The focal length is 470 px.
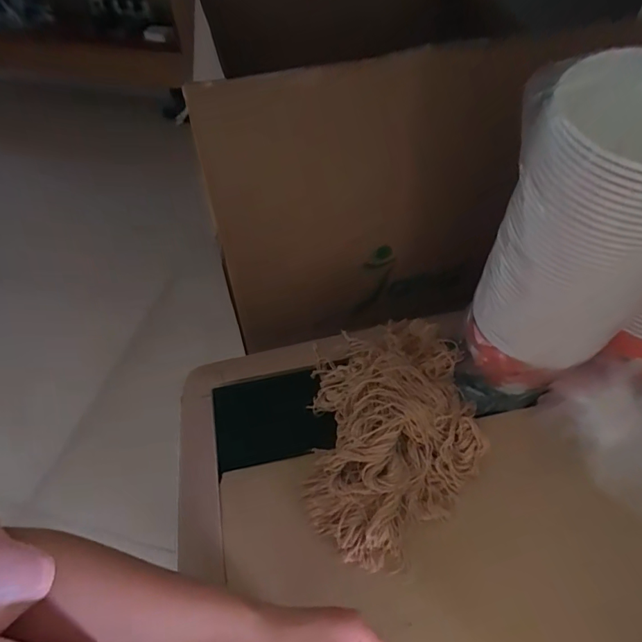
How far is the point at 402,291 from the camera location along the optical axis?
0.865m

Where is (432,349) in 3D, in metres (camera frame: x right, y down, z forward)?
(0.162, 0.041, 0.688)

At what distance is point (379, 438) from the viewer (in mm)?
578

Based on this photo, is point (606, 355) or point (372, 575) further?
point (606, 355)

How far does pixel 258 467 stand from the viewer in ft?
2.114

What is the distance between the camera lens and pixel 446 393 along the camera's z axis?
622 millimetres

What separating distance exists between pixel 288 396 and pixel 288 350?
0.234 feet

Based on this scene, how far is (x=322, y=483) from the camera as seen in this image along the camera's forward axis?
2.003ft

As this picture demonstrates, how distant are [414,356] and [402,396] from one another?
96mm

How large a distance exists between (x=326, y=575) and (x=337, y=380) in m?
0.245

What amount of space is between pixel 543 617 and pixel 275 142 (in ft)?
2.546

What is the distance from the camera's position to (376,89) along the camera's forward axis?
1.860 ft

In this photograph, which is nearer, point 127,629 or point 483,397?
point 127,629

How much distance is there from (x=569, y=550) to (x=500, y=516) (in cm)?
9.9

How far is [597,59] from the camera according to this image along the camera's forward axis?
402 millimetres

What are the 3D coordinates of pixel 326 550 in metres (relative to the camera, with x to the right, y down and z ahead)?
(0.006, 0.277, 0.575)

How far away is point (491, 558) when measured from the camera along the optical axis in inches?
29.13

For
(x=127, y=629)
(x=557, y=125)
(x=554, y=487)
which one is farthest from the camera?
(x=554, y=487)

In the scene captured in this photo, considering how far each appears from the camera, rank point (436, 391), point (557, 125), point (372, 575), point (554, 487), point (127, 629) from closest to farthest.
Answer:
point (127, 629)
point (557, 125)
point (372, 575)
point (436, 391)
point (554, 487)

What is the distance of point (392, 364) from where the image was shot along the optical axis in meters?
0.641

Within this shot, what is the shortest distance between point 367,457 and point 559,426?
0.279 meters

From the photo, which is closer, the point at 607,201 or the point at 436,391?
the point at 607,201

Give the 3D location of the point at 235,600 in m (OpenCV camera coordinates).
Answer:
(-0.065, 0.211, 0.359)
